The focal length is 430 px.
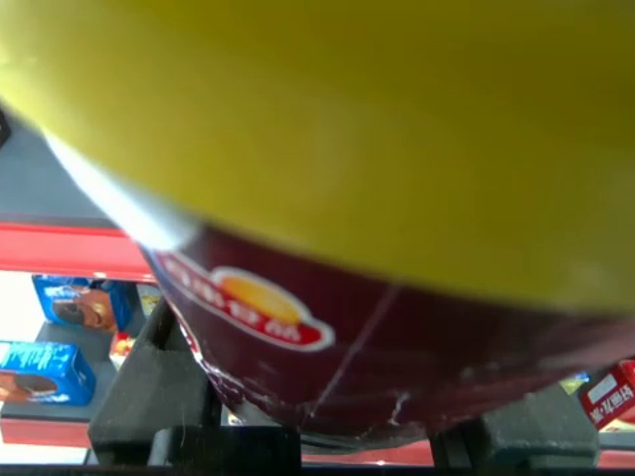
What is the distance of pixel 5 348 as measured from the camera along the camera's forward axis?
22.08 inches

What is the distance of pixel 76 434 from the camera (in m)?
0.60

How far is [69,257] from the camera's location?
322 millimetres

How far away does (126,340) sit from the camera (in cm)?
60.4

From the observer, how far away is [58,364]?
56.1 centimetres

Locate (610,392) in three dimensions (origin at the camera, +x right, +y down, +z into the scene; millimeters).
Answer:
(423, 224, 668)

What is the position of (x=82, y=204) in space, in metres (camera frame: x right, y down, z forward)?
(-0.183, -0.026, 0.326)

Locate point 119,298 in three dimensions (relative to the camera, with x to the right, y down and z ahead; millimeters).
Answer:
(-303, 92, 647)

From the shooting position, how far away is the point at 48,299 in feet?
2.10

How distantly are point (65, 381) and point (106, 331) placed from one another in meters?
0.12

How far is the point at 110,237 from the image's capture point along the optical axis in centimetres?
31.6

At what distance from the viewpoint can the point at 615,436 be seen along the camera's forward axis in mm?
705

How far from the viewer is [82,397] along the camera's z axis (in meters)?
0.60

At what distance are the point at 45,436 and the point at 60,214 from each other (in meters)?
0.47
